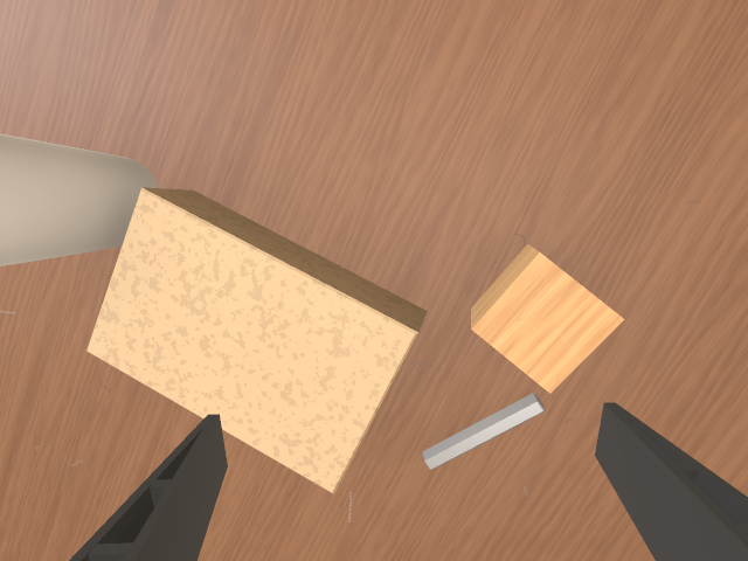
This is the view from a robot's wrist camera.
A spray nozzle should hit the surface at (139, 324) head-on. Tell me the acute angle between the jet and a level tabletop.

90 deg

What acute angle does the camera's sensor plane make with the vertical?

75 deg

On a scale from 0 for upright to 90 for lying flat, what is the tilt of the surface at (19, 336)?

90 deg

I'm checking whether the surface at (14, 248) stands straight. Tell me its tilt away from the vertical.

1 deg

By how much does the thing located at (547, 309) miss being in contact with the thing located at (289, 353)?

1.6 cm

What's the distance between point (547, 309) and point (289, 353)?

8.4 cm

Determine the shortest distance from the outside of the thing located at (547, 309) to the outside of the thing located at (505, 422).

1.1 cm

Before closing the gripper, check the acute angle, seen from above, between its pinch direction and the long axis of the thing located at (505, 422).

33 deg

